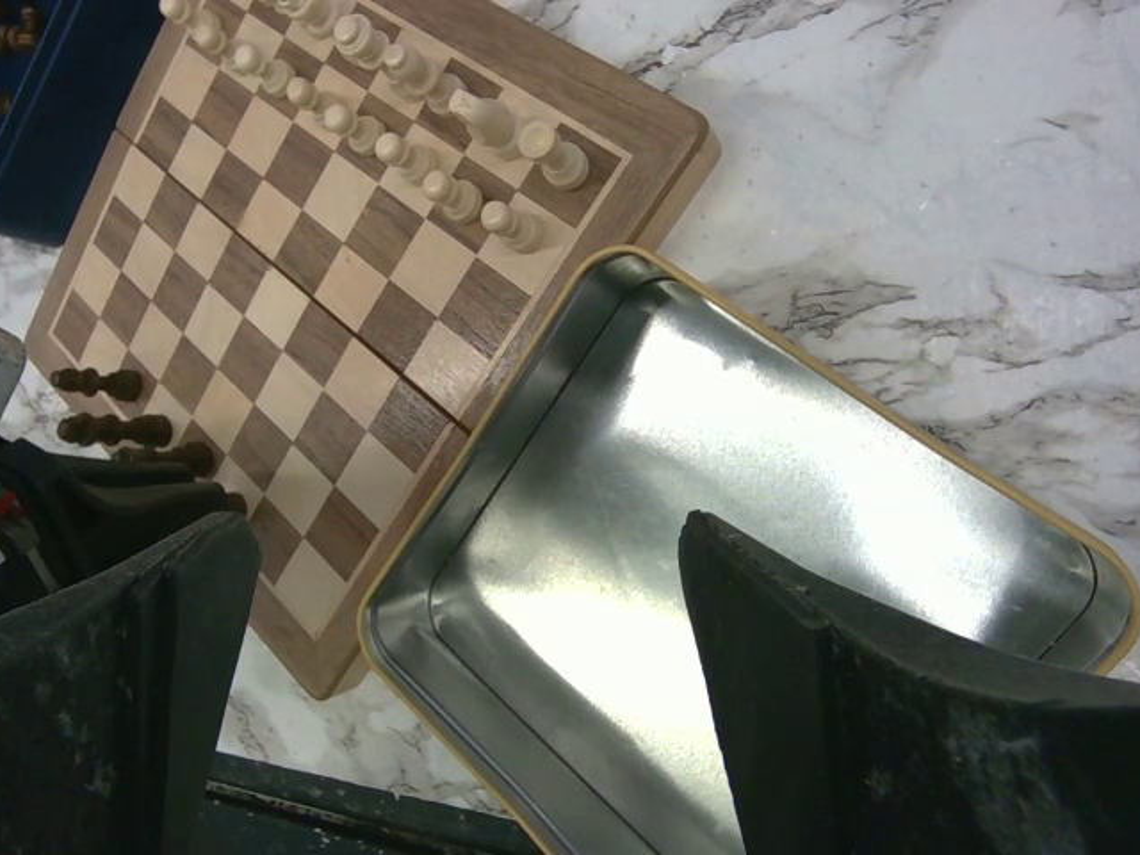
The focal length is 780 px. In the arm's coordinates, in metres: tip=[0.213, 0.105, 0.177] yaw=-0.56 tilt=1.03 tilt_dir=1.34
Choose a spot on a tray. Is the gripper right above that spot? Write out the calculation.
Tray: pixel (802, 464)
Going straight down, the gripper lands at: (684, 508)
Error right in the image: about 0.042 m
Error up in the image: about 0.016 m
Image right, in the arm's axes = (cos(yaw), sin(yaw)) = (cos(-0.56), sin(-0.56)) = (0.847, -0.531)
Image up, in the arm's axes = (-sin(yaw), cos(yaw)) = (0.531, 0.847)
Move = error right * image right + error up * image up = 0.042 * (0.847, -0.531) + 0.016 * (0.531, 0.847) = (0.044, -0.009) m
Target = tip + move = (0.213, 0.105) + (0.044, -0.009) = (0.257, 0.096) m
Length of the move = sqrt(0.044^2 + (-0.009)^2) = 0.045 m
Lined up (within 0.02 m)? 0.045 >= 0.02, so no
